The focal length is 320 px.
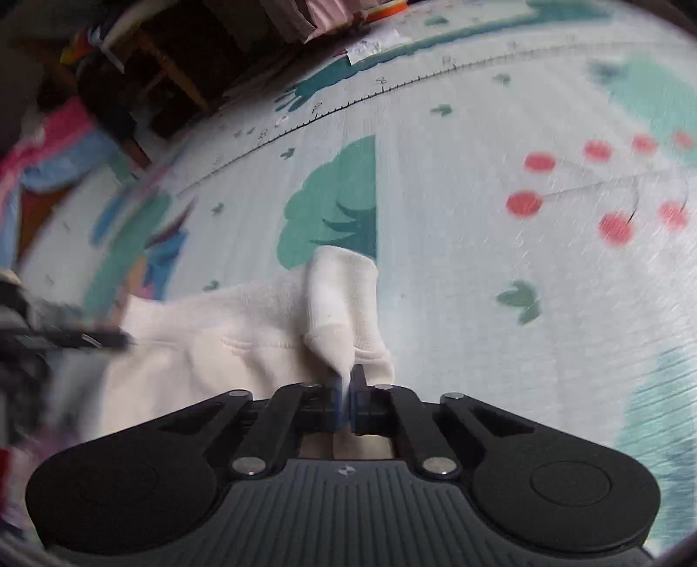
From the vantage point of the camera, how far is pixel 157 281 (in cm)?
35.4

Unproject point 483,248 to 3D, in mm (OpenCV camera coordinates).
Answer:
(79, -26, 170)

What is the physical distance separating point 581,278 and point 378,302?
0.372ft

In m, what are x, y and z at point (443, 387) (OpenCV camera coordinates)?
(0.047, 0.043, 0.141)

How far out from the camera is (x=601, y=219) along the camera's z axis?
0.453 feet

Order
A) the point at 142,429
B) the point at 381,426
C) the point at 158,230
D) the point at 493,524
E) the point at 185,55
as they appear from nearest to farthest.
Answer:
the point at 493,524 → the point at 142,429 → the point at 381,426 → the point at 158,230 → the point at 185,55

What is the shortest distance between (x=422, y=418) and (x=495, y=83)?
1.099 feet

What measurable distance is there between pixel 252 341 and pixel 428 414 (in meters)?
0.124

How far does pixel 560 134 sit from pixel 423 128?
12.5 cm

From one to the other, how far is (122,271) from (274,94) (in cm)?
46.7

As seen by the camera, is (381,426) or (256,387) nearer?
(381,426)

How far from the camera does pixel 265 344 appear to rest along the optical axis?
0.565 feet

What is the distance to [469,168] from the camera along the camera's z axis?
0.681ft

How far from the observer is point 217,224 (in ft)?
1.132

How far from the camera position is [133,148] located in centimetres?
93.3

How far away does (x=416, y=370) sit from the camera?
0.499 feet

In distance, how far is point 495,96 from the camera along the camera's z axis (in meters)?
0.242

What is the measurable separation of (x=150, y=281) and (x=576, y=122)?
0.484 metres

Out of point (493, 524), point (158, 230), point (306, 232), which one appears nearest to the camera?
point (493, 524)

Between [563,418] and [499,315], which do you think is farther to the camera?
[499,315]

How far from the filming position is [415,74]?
0.340m

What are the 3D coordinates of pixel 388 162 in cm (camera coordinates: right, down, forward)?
(3.8, -11.0, 25.5)

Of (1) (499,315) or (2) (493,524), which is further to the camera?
(1) (499,315)
